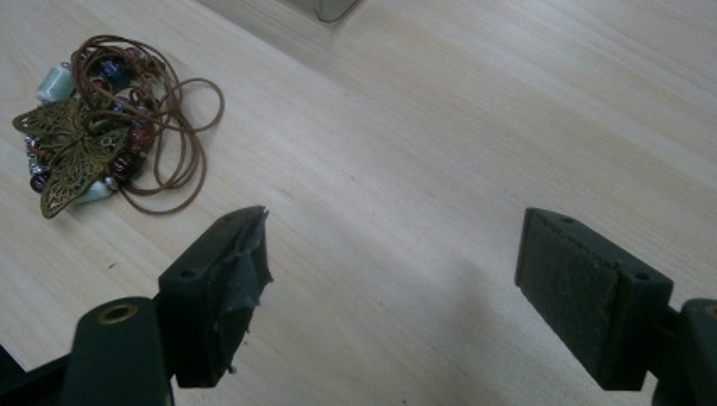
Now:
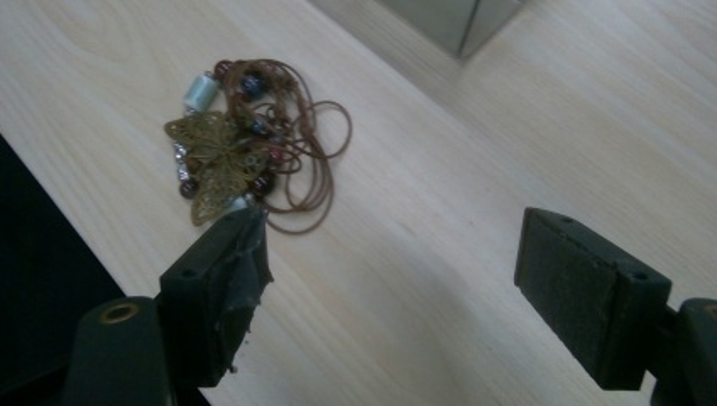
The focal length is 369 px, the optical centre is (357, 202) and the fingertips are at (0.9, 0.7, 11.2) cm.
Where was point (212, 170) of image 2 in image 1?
[65, 157]
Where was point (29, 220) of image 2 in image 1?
out of view
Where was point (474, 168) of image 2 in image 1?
[352, 124]
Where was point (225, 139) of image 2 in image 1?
[79, 124]
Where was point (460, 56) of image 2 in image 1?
[327, 20]
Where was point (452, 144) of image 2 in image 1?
[328, 104]
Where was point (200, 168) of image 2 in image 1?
[52, 157]
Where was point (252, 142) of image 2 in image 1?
[109, 123]
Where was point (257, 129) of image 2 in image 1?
[116, 111]
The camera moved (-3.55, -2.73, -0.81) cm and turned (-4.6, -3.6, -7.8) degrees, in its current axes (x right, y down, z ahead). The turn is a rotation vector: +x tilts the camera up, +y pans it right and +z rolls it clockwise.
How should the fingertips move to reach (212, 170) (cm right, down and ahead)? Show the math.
Same point in image 1: (65, 157)
Lens distortion: small
Corrected for the turn = (65, 157) rotated by (4.6, 3.6, 7.8) degrees = (107, 93)
Disparity in x = 107 - 212 = -105 px
Pixels from centre = 107 - 357 = -250 px
Depth = (focal length * move right - pixels from centre * move ahead) / disparity = (369 * (-3.55) - (-250) * (-0.81)) / (-105) = (-1309.95 - 202.5) / (-105) = -1512.45 / (-105) = 14.4 cm
Right of the camera = (x - centre x) * depth / focal length = (212 - 357) * 14.4 / 369 = -5.7 cm
Down from the camera = (y - centre y) * depth / focal length = (170 - 202) * 14.4 / 369 = -1.2 cm
Offset = (right, down, depth) - fingertips = (-5.7, -1.2, 14.4) - (0.9, 0.7, 11.2) = (-6.6, -1.9, 3.2) cm
Between the fingers? no
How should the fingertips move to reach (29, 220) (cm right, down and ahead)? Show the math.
Same point in image 1: out of view, so can't triangulate
Estimated depth: about 16.9 cm
Right of the camera: about -15.2 cm
Down from the camera: about 0.8 cm
Offset = (right, down, depth) - fingertips = (-15.2, 0.8, 16.9) - (0.9, 0.7, 11.2) = (-16.1, 0.1, 5.7) cm
Between the fingers? no
